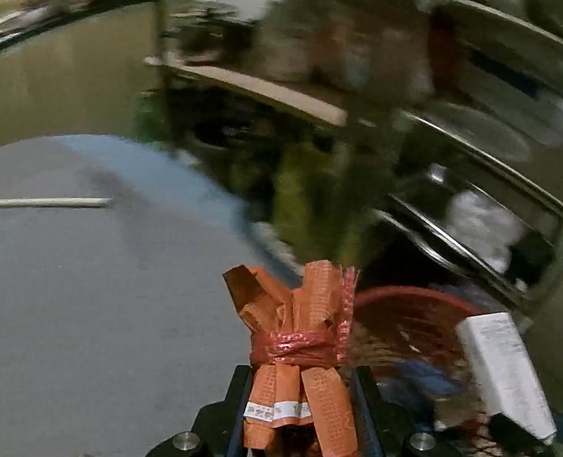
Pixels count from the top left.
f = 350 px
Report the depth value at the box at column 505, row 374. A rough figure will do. 17 centimetres
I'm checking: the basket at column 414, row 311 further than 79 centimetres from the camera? no
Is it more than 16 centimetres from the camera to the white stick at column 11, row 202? yes
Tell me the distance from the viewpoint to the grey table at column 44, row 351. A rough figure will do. 20 centimetres
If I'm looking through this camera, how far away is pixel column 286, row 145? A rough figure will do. 77 centimetres
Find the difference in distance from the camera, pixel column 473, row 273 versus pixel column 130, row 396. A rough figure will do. 28 centimetres
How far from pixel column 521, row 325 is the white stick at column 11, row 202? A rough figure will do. 73 centimetres
